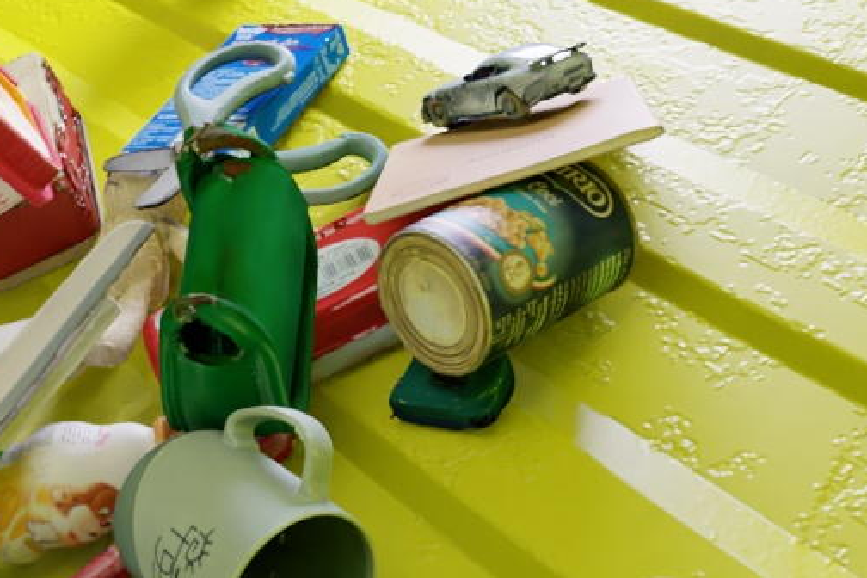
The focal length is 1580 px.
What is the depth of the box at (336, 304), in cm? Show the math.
Opposite edges: (147, 353), (425, 214)
True span ~ 16.7 cm
Span in pixels = sqrt((425 - 147)**2 + (353 - 214)**2) = 311 px
Distance = focal length * true span / span in pixels = 1580 * 16.7 / 311 = 84.8 cm
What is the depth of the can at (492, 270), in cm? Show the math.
Opposite edges: (389, 325), (622, 192)
True span ~ 13.0 cm
Span in pixels = sqrt((622 - 389)**2 + (325 - 192)**2) = 268 px
Distance = focal length * true span / span in pixels = 1580 * 13.0 / 268 = 76.6 cm
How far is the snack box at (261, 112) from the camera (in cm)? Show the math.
Opposite edges: (120, 152), (342, 27)
True span ~ 16.5 cm
Span in pixels = sqrt((342 - 120)**2 + (152 - 27)**2) = 255 px
Distance = focal length * true span / span in pixels = 1580 * 16.5 / 255 = 102.2 cm
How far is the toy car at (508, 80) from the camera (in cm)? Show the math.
Opposite edges: (424, 120), (585, 51)
True span ~ 10.1 cm
Span in pixels = sqrt((585 - 424)**2 + (120 - 51)**2) = 175 px
Distance = focal length * true span / span in pixels = 1580 * 10.1 / 175 = 91.2 cm
